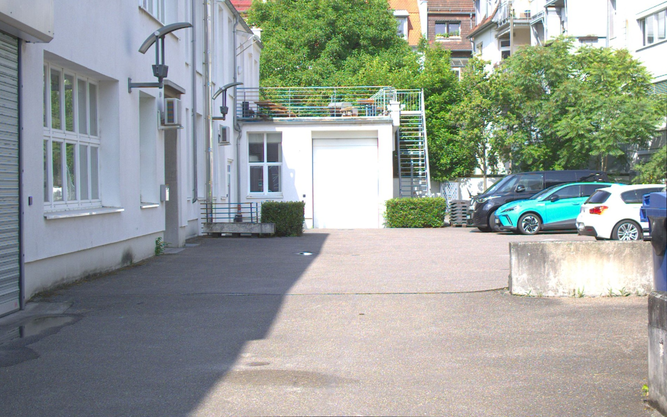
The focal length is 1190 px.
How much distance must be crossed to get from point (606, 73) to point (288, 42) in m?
26.8

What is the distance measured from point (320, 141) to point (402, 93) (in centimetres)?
424

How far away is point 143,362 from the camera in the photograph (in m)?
10.3

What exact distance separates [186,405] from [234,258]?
14.6 meters

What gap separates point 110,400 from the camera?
8369mm

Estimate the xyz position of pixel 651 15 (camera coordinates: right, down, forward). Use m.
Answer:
(14.41, -8.45, 53.56)

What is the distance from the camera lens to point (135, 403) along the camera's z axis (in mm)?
8276

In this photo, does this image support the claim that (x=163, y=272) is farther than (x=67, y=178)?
Yes

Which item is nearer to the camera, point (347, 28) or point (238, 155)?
point (238, 155)

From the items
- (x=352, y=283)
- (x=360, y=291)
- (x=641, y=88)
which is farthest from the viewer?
(x=641, y=88)

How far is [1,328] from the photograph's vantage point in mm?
12593

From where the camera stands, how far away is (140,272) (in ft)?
62.5

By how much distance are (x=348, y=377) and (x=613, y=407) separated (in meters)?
2.27

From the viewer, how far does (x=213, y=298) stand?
49.2 ft

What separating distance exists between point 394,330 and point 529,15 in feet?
205

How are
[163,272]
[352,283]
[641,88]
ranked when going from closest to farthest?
1. [352,283]
2. [163,272]
3. [641,88]

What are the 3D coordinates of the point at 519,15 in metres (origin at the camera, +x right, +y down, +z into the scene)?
(11.09, -11.02, 70.12)

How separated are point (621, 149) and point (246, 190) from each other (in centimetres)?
1491

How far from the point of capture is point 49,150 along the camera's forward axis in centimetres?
1519

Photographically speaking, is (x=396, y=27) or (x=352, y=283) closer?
(x=352, y=283)

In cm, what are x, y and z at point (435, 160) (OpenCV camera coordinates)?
(427, -181, 4890)

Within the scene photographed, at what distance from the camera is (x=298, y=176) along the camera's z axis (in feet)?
145

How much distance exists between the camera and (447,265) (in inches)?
848
